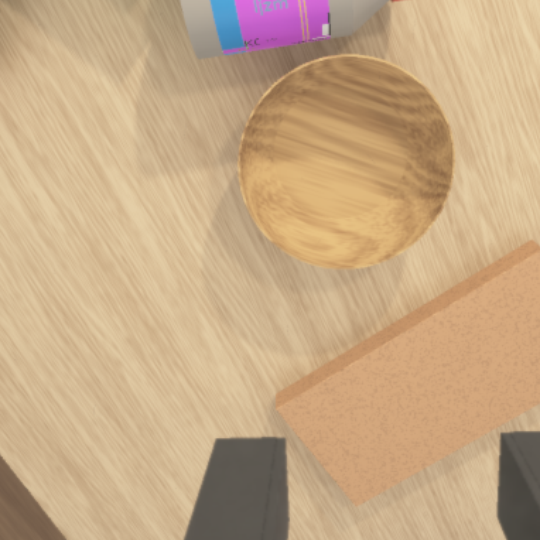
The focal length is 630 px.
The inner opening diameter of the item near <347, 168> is 12.7 centimeters.
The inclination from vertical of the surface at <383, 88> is 43 deg.
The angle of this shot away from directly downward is 22 deg.
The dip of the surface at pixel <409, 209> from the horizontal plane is 57 deg.
